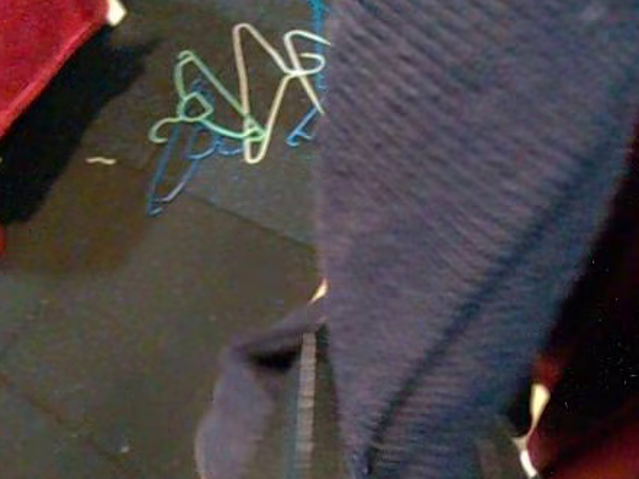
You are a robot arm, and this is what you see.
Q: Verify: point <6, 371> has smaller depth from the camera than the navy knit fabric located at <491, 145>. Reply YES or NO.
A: NO
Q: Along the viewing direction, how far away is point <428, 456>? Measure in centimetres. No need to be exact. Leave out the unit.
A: 6
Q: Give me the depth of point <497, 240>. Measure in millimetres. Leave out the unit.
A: 55
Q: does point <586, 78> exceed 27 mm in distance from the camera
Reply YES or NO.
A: YES
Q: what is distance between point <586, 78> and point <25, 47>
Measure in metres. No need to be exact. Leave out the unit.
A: 1.16
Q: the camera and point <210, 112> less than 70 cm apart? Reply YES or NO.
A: NO
